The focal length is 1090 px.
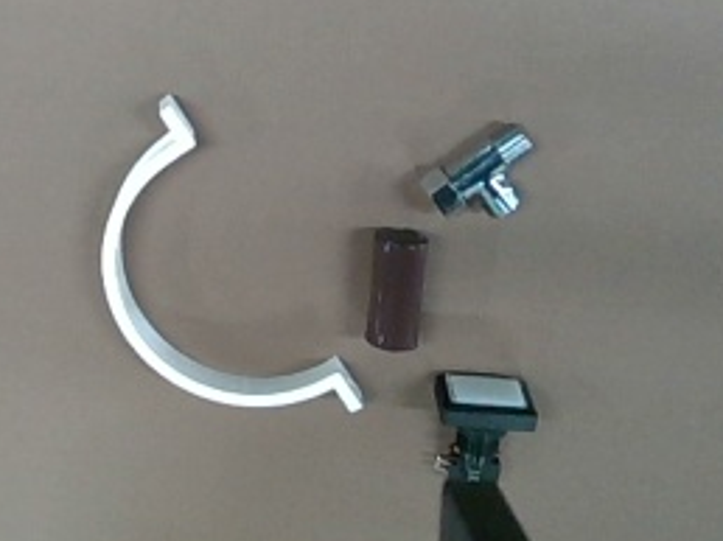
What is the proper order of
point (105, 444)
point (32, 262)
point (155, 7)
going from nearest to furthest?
point (155, 7), point (32, 262), point (105, 444)

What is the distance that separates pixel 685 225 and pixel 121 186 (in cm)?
30.5

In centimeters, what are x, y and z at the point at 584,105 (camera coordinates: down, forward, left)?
(-8.8, 59.1, -11.6)

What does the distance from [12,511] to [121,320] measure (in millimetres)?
151

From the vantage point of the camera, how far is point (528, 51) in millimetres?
579

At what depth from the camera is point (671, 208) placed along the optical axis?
0.61 m

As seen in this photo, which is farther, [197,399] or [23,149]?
[197,399]

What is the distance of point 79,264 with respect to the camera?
597mm

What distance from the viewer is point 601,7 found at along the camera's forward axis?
57.4 centimetres

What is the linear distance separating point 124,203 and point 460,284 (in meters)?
0.19

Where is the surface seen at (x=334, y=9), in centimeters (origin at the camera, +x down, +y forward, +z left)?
(-13.6, 56.2, 1.4)

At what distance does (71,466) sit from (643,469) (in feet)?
1.07

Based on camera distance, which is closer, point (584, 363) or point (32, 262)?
point (32, 262)

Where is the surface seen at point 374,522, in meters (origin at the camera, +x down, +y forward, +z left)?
(0.145, 0.664, -0.004)

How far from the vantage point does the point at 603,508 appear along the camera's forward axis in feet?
2.21

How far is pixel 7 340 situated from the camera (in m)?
0.61

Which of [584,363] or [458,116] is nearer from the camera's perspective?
[458,116]

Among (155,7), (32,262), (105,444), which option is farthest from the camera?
(105,444)

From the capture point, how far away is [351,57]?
1.874ft

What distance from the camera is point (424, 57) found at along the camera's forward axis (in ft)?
1.89

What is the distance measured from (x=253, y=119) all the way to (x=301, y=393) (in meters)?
0.15

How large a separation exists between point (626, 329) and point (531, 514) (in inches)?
4.85

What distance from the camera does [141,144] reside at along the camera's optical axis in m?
0.58
